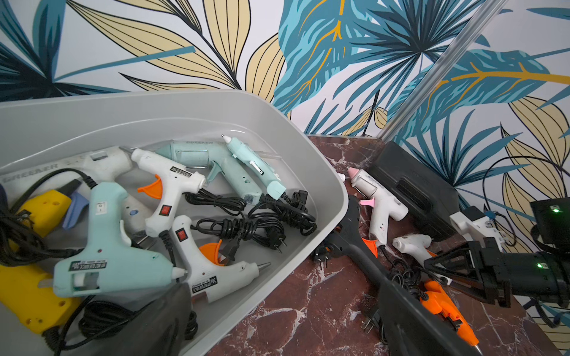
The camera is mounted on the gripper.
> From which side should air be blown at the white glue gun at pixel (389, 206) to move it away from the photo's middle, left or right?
left
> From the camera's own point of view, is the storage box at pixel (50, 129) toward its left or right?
left
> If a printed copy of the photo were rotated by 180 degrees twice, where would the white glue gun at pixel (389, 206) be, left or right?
right
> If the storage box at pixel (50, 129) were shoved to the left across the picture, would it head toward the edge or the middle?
the edge
